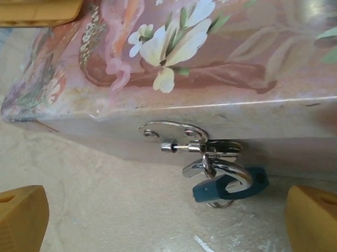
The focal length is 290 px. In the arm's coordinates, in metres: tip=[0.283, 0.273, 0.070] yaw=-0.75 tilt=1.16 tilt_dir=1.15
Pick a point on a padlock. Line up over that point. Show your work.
Padlock: at (228, 185)
Spot straight below the gripper: (243, 224)
Error right in the image ≈ 0.010 m (as if seen from straight overhead; perspective puts the point's pixel left of the landing spot)
Error up in the image ≈ 0.009 m
Image right, in the arm's axes = (cos(yaw), sin(yaw)) = (cos(-0.75), sin(-0.75)) = (0.732, -0.682)
Image up, in the arm's axes = (-sin(yaw), cos(yaw)) = (0.682, 0.732)
Move = error right × image right + error up × image up = 0.010 × (0.732, -0.682) + 0.009 × (0.682, 0.732) = (0.013, 0.000) m
Target = tip + move = (0.283, 0.273) + (0.013, 0.000) = (0.296, 0.273) m
Length of the move = √(0.013² + 0.000²) = 0.013 m
Already lined up (within 0.02 m)? 0.013 < 0.02, so yes
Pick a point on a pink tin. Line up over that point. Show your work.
Pink tin: at (260, 32)
Spot straight below the gripper: (243, 224)
Error right in the image ≈ 0.047 m
Error up in the image ≈ 0.025 m
Image right, in the arm's axes = (cos(yaw), sin(yaw)) = (cos(-0.75), sin(-0.75)) = (0.732, -0.682)
Image up, in the arm's axes = (-sin(yaw), cos(yaw)) = (0.682, 0.732)
Move = error right × image right + error up × image up = 0.047 × (0.732, -0.682) + 0.025 × (0.682, 0.732) = (0.051, -0.014) m
Target = tip + move = (0.283, 0.273) + (0.051, -0.014) = (0.334, 0.259) m
Length of the move = √(0.051² + (-0.014)²) = 0.053 m
Already lined up (within 0.02 m)? 0.053 ≥ 0.02, so no
